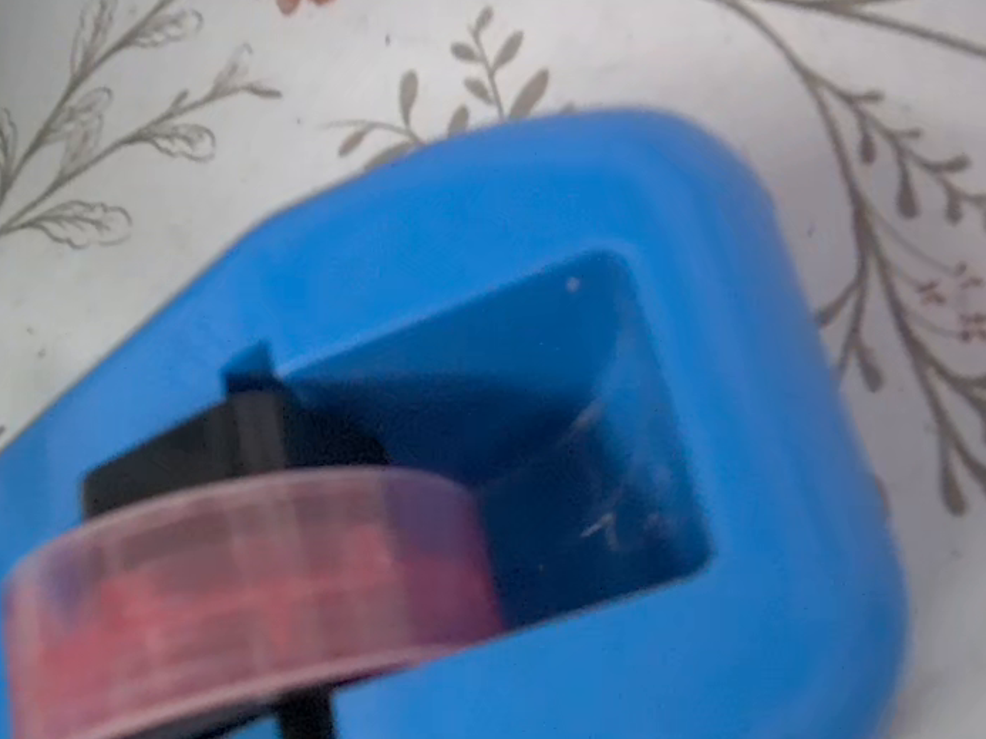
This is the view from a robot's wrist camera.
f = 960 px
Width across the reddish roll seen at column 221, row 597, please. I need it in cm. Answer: 1.8 centimeters
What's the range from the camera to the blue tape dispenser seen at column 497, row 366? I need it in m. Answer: 0.093 meters
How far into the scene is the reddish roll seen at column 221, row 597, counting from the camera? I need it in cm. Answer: 7.9 centimeters
